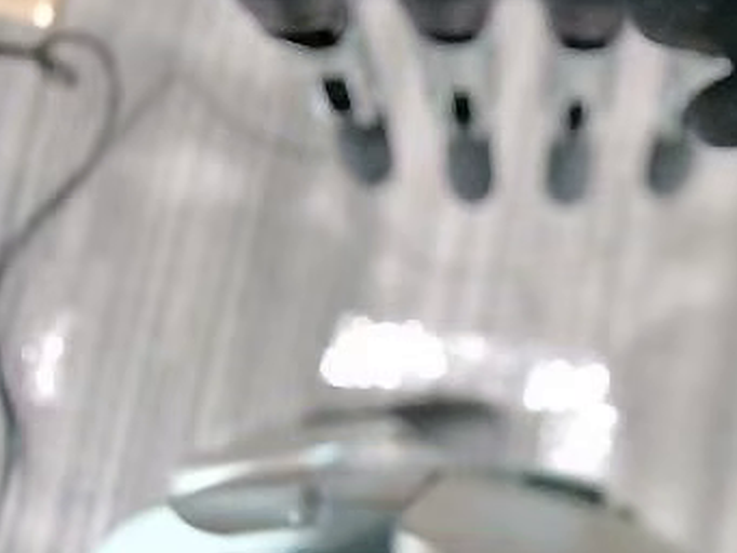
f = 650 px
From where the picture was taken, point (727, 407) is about 54.2 centimeters away.
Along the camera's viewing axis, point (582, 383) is 56.0 centimeters out.
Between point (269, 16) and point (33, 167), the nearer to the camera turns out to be point (269, 16).
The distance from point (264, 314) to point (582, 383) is 29.7 centimeters.
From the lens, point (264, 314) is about 62.3 centimeters away.
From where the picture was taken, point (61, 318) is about 66.2 centimeters away.
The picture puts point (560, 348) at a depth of 56.6 centimeters.
